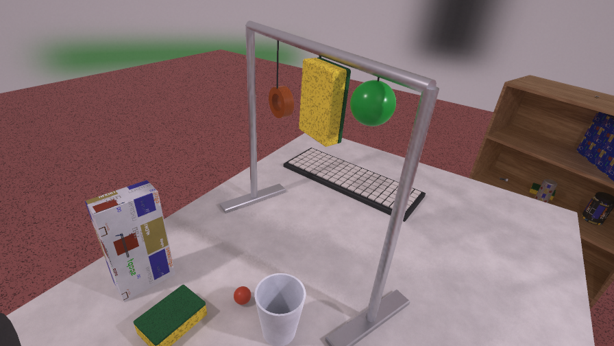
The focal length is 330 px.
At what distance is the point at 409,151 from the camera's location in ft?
1.206

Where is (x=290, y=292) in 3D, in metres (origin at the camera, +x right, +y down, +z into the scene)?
(-0.024, 0.181, 0.503)

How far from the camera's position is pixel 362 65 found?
15.34 inches

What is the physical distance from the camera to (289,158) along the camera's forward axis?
0.968 metres

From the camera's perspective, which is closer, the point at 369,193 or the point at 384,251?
the point at 384,251

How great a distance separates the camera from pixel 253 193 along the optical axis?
773 millimetres

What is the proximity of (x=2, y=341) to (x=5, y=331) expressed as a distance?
0.014 m

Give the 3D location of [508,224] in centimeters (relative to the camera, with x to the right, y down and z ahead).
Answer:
(46.9, 11.9, 77.4)

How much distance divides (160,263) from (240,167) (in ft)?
7.089

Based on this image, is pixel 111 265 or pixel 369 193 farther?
pixel 369 193

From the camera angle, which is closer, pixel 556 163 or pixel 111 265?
pixel 111 265

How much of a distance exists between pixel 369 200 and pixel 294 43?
1.419ft

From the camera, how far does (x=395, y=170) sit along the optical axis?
0.950 meters

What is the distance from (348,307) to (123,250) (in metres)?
0.364

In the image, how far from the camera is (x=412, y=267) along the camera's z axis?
64.0cm

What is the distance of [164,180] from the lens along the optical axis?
2.462m

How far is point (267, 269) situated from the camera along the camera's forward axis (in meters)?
0.613
